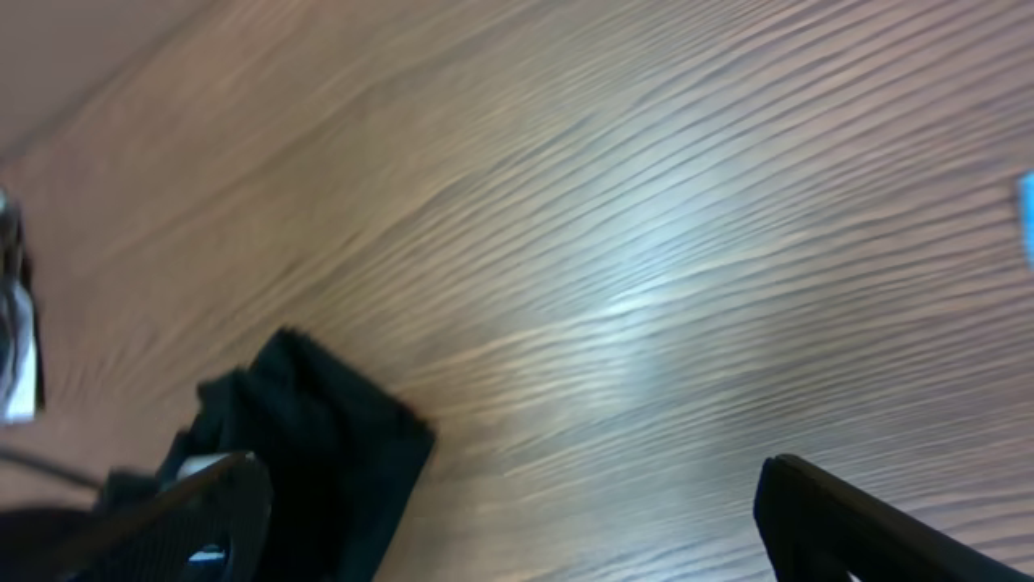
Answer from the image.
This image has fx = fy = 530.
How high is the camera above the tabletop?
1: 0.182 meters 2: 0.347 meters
2
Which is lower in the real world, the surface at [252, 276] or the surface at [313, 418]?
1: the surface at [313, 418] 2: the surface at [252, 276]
2
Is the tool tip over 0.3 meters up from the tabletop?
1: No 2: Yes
1
